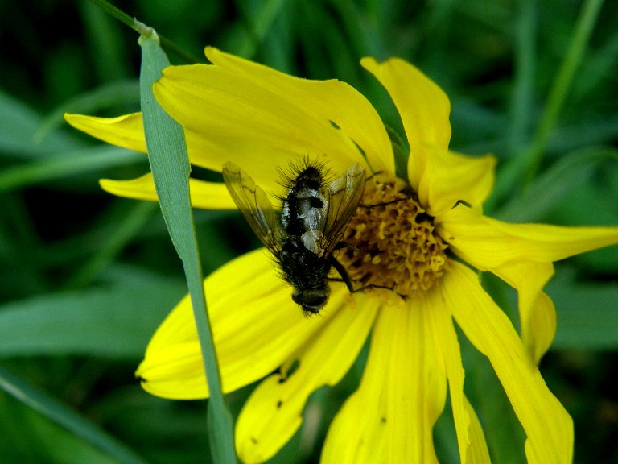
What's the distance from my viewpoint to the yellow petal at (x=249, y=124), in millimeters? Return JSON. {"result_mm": 85}
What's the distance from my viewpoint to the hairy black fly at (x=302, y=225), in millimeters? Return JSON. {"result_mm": 91}
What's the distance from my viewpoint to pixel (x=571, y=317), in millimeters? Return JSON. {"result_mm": 98}
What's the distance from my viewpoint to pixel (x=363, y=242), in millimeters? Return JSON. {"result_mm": 94}
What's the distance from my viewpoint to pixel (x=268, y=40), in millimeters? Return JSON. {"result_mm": 118}
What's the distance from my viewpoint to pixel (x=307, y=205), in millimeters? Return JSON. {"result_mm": 90}
